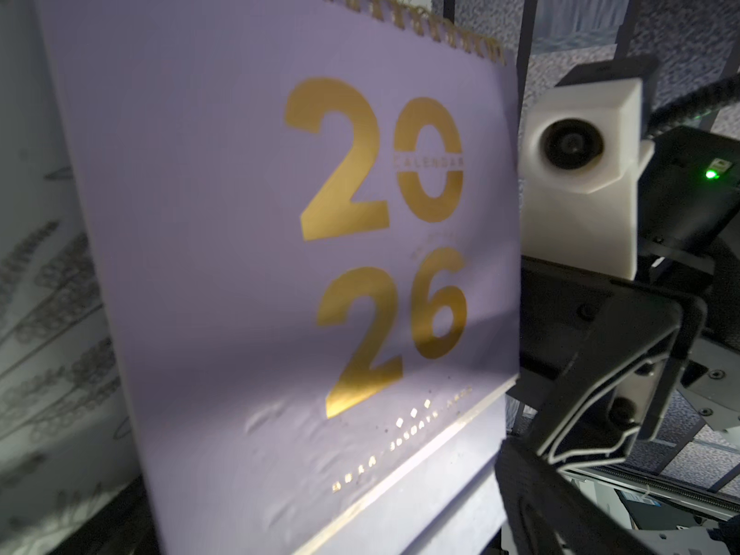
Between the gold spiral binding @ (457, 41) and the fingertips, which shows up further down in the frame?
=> the fingertips
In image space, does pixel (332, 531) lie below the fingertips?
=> yes
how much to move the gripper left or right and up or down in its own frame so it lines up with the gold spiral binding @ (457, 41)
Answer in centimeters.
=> right 3.1, up 10.3
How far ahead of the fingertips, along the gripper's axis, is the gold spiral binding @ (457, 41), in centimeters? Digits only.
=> 4.1
